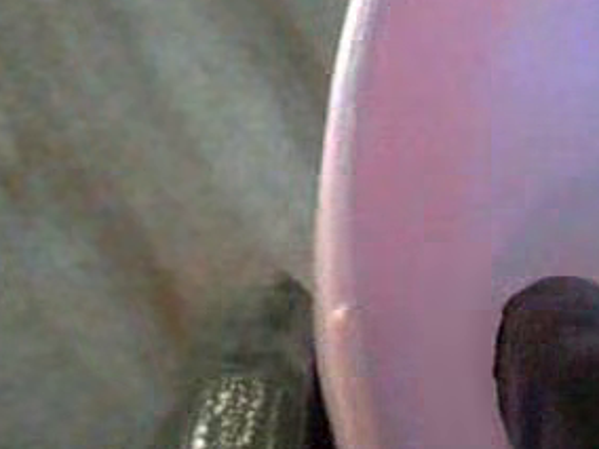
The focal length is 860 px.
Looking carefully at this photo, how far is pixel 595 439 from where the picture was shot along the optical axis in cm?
6.7

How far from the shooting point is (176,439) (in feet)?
0.23

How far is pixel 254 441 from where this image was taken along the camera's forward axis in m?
0.07

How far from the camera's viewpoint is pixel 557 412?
7.2 centimetres

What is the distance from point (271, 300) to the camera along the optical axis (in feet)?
0.29

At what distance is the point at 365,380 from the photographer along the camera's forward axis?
0.263ft

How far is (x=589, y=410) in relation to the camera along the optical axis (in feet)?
0.23

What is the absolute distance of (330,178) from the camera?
0.09 metres

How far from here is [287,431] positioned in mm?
70
